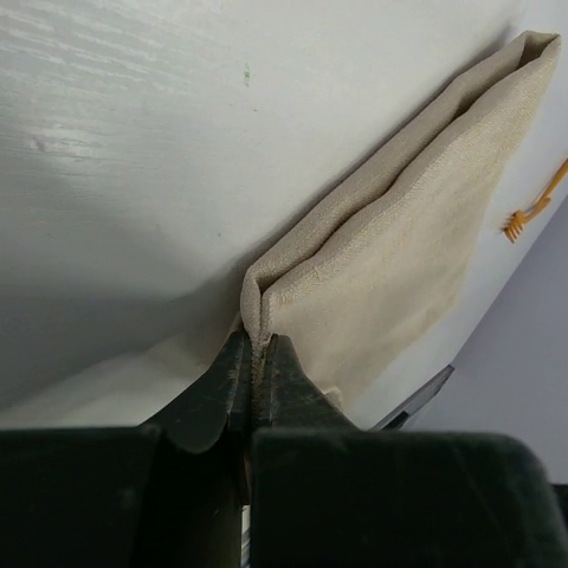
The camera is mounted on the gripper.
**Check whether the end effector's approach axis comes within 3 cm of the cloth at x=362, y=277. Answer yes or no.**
No

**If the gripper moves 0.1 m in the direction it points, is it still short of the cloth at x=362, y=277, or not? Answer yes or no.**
No

